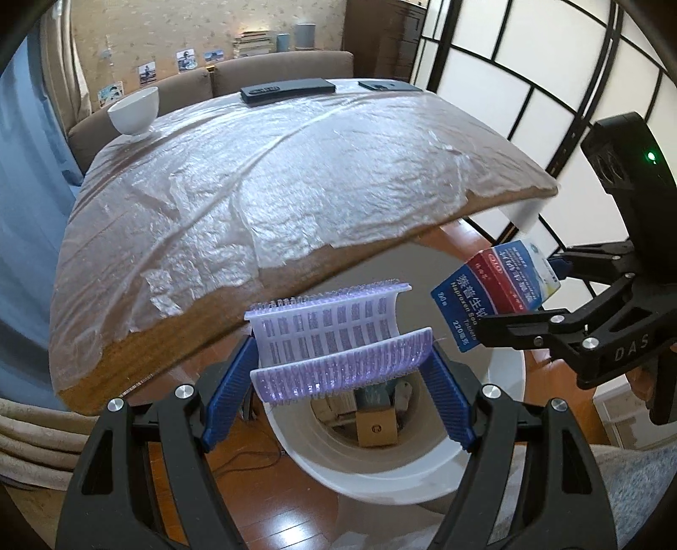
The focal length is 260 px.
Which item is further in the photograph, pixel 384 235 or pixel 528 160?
pixel 528 160

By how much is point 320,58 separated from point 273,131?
1.539 metres

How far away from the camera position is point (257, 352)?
102 mm

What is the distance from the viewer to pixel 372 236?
184 mm

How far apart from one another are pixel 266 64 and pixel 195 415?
5.598 ft

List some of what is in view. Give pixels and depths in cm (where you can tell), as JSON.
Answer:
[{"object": "white bowl", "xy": [134, 110]}, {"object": "black remote", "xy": [288, 90], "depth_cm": 32.9}, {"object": "bent purple plastic strip", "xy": [334, 339], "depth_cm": 10.4}, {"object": "box", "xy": [495, 292], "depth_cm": 13.1}, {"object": "open white trash bin", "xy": [381, 474]}, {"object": "dark phone", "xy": [389, 86], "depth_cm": 42.9}]

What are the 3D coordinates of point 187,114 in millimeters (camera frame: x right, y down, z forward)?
(-242, -262, 309)

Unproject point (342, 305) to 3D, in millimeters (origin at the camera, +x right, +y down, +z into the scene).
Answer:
(2, 12, 104)

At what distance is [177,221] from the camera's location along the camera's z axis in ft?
0.578

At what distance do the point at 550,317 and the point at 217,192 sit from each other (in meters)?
0.252

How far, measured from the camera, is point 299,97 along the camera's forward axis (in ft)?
1.111

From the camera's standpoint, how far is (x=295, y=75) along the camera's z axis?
49.11 inches

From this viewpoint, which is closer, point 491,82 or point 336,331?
point 336,331

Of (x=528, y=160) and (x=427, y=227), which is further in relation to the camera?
(x=528, y=160)

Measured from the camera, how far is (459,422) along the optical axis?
2.54 inches

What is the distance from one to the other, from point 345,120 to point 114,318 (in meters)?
0.331

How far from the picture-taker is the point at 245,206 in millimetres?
190

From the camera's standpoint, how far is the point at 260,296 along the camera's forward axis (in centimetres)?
14.8
